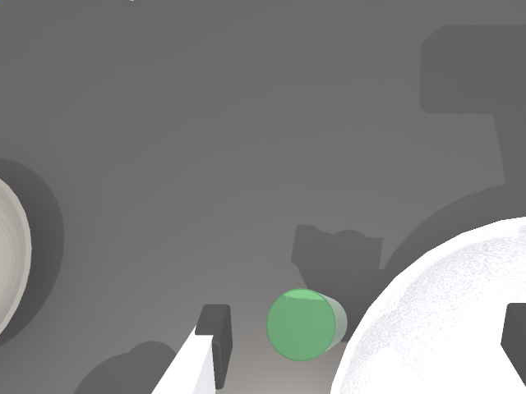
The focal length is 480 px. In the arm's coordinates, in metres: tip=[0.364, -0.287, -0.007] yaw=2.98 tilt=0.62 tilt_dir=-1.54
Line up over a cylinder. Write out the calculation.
Cylinder: at (305, 324)
Going straight down, the gripper lands at: (368, 324)
Error right in the image ≈ -0.021 m
Error up in the image ≈ 0.001 m
Image right, in the arm's axes = (cos(yaw), sin(yaw)) = (cos(2.98), sin(2.98)) = (-0.987, 0.161)
Image up, in the arm's axes = (-sin(yaw), cos(yaw)) = (-0.161, -0.987)
Move = error right * image right + error up * image up = -0.021 * (-0.987, 0.161) + 0.001 * (-0.161, -0.987) = (0.021, -0.004) m
Goal = tip + move = (0.364, -0.287) + (0.021, -0.004) = (0.385, -0.291) m
Distance to move = sqrt(0.021^2 + (-0.004)^2) = 0.021 m
Already lined up (within 0.02 m)? 0.021 >= 0.02, so no
